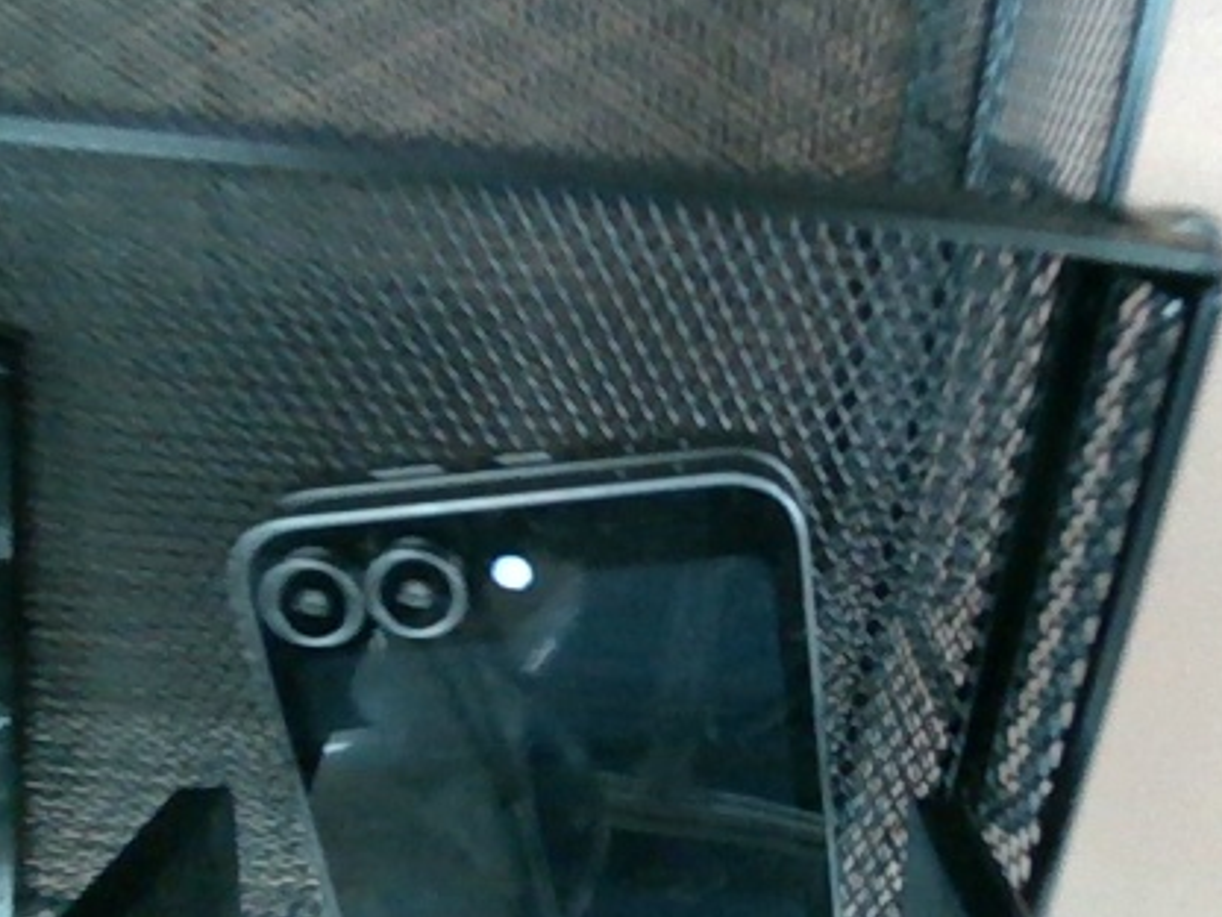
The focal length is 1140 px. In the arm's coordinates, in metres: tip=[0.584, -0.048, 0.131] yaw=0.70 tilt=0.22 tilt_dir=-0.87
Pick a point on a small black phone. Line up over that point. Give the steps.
Small black phone: pixel (541, 677)
Spot straight below the gripper: (588, 741)
Offset right in the image ≈ -0.007 m
Offset up in the image ≈ 0.014 m
Image right, in the arm's axes = (cos(yaw), sin(yaw)) = (cos(0.70), sin(0.70)) = (0.765, 0.644)
Image up, in the arm's axes = (-sin(yaw), cos(yaw)) = (-0.644, 0.765)
Move = offset right * image right + offset up * image up = -0.007 * (0.765, 0.644) + 0.014 * (-0.644, 0.765) = (-0.014, 0.006) m
New position = tip + move = (0.584, -0.048) + (-0.014, 0.006) = (0.570, -0.042) m
Distance to move = sqrt((-0.014)^2 + 0.006^2) = 0.015 m
Lined up to begin with (within 0.02 m)? 0.015 < 0.02, so yes
